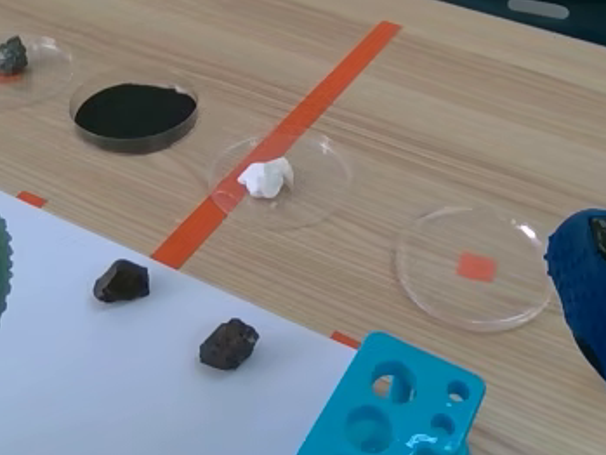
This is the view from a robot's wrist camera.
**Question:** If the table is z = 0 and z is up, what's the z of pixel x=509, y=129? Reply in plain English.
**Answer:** Relative to the table, the height of pixel x=509, y=129 is 0.000m.

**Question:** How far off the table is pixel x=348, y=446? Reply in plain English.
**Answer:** Pixel x=348, y=446 is 0.074m above the table.

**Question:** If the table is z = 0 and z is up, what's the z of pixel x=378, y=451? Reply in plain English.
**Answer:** Relative to the table, the height of pixel x=378, y=451 is 0.072m.

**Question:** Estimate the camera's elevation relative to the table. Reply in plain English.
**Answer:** The camera is 0.300m above the table.

